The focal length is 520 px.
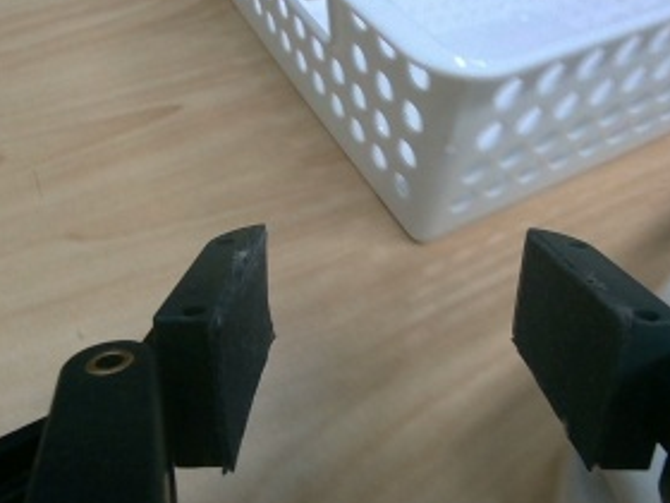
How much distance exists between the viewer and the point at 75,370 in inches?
2.66

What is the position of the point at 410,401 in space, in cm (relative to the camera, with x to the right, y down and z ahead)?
(2.3, 4.6, 15.9)

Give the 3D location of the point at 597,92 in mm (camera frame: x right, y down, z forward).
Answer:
(81, -49, 157)

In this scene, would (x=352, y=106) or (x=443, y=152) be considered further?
(x=352, y=106)

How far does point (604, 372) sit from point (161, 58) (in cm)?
23.5

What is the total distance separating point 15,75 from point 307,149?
13.8 cm

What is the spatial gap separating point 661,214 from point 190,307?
0.199 m

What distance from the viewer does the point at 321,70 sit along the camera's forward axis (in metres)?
0.193

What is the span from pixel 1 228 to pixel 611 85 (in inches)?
8.34

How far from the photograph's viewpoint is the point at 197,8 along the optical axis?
0.268m

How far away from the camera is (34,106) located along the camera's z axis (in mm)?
224

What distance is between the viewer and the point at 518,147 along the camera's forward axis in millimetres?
161

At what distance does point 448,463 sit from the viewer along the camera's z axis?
0.150m

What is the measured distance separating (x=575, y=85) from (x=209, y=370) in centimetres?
13.0

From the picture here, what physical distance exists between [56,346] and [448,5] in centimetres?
24.7

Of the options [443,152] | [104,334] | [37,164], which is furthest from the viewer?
[37,164]

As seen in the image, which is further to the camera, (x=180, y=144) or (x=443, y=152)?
(x=180, y=144)

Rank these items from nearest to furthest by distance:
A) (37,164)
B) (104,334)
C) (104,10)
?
(104,334)
(37,164)
(104,10)

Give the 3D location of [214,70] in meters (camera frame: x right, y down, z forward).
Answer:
(-0.056, -0.084, 0.241)

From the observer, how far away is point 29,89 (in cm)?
23.0

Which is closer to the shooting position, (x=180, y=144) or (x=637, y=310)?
(x=637, y=310)

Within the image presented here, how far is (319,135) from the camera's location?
0.722 ft

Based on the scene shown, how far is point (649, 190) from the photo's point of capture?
0.210 m
